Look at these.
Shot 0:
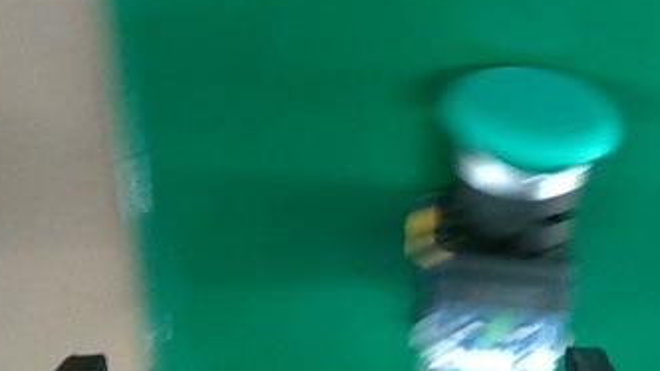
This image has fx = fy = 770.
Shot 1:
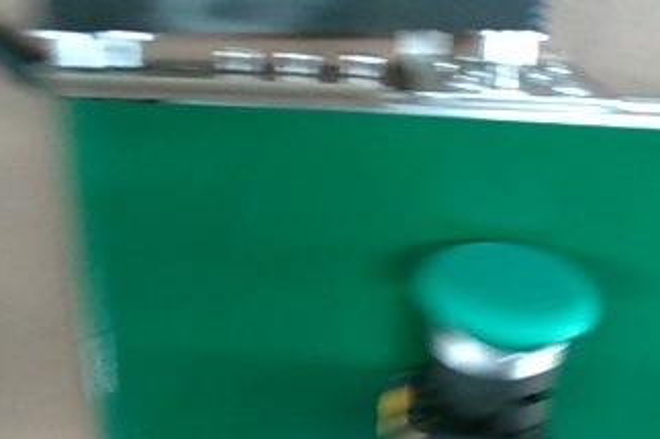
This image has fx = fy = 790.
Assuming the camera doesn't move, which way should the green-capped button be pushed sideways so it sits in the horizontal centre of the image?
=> left
